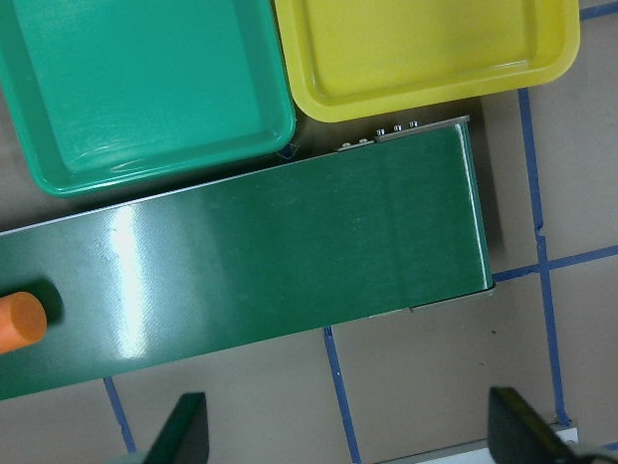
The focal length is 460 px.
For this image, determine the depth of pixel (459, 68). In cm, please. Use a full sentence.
From the viewpoint of this photo, pixel (459, 68) is 44.0 cm away.
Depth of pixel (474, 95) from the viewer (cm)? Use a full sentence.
Pixel (474, 95) appears at a camera distance of 42.0 cm.
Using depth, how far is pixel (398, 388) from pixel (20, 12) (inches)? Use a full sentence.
Taking depth into account, pixel (398, 388) and pixel (20, 12) are 20.8 in apart.
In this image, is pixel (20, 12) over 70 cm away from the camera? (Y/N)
N
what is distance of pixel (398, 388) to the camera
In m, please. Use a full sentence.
The distance between the lens and pixel (398, 388) is 0.511 m.
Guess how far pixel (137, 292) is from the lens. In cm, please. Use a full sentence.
In this image, the depth of pixel (137, 292) is roughly 40.7 cm.
